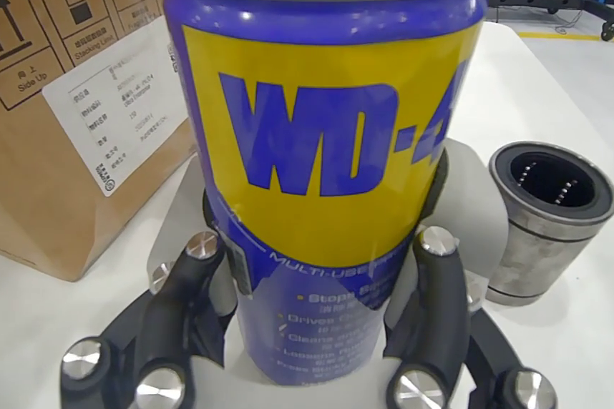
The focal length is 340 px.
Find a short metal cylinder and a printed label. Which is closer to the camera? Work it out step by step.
Short metal cylinder: at (551, 219), depth: about 13.5 cm
Printed label: at (121, 116), depth: about 20.6 cm
Compare the depths: 13.5 < 20.6
Closer: short metal cylinder
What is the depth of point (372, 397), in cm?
5.7
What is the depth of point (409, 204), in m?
0.081
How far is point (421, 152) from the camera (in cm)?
7.1
